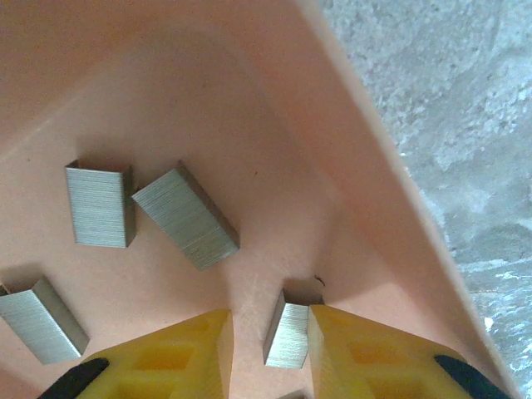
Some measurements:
Compared with the jaws, is the metal staple channel near (174, 199) on the left or the right?
left

To center the shiny metal channel near (36, 313) on the gripper's axis, what sideways and vertical motion is required in centimeters? Positive means left and up.
[6.3, 0.8]

